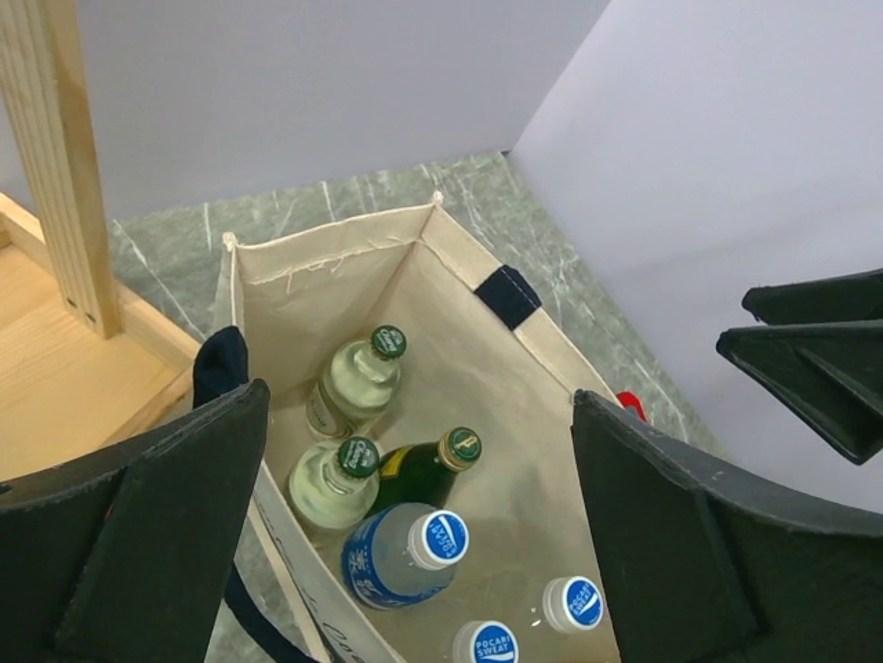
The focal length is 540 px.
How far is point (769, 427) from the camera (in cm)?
71.4
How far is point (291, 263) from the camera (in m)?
0.320
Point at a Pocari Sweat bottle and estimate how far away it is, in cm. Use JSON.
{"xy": [400, 558], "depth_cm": 31.5}
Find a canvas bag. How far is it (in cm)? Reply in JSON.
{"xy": [301, 293], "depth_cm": 34.7}
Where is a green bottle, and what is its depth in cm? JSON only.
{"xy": [418, 473], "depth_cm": 39.4}
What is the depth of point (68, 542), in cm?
7.1
